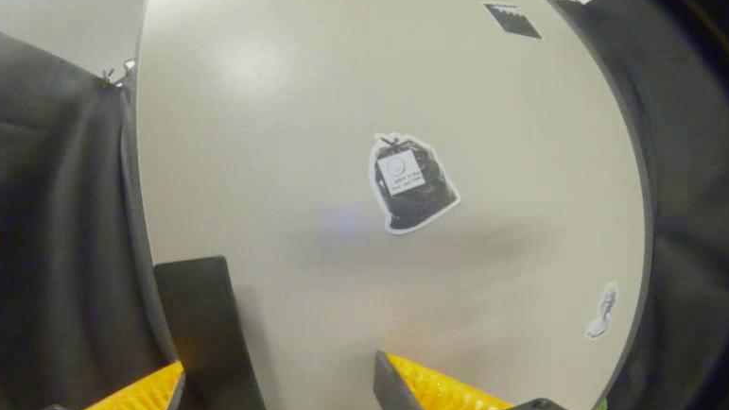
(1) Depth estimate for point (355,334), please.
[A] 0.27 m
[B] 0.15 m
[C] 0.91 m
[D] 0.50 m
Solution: B
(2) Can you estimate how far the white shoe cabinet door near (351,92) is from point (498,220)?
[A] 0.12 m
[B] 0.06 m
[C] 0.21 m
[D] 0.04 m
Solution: A
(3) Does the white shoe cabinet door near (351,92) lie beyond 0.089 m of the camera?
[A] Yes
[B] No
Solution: A
